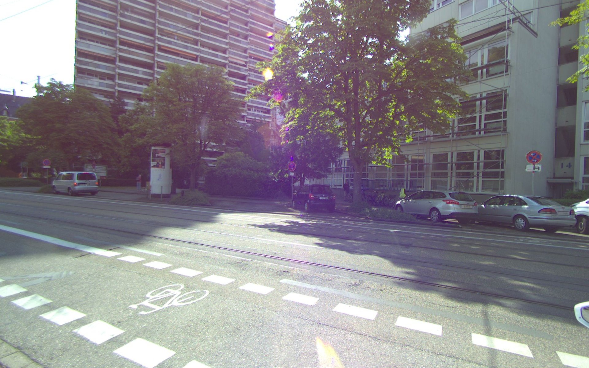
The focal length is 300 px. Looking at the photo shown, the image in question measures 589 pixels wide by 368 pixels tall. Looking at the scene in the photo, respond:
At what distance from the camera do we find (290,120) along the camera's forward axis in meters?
17.9

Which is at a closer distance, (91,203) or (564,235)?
(564,235)

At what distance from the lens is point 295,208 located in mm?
16399

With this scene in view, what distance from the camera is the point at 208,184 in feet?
91.4

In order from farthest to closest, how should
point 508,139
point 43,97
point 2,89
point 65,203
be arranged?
point 43,97 → point 2,89 → point 508,139 → point 65,203

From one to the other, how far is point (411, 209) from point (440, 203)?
6.29 feet

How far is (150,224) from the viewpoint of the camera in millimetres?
8901

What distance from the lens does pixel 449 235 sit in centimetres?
864

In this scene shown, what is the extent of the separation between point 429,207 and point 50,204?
17.6m

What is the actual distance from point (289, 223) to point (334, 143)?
13294mm

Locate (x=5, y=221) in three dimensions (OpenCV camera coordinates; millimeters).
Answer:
(-8349, 965, 8674)

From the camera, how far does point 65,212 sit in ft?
36.9

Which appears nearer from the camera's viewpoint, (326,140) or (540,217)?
(540,217)

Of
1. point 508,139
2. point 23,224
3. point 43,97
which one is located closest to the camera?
point 23,224

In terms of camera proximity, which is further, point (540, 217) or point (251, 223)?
point (540, 217)

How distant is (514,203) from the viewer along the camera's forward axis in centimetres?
1235

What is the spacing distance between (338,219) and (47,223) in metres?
9.42

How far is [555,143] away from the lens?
1018 inches

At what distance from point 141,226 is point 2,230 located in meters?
3.06

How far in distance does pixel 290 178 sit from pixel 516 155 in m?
15.5

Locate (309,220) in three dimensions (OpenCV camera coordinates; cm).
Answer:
(50, 124, 1121)

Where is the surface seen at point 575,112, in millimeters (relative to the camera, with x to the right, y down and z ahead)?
(20053, -5132, 21762)

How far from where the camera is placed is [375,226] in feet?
33.0
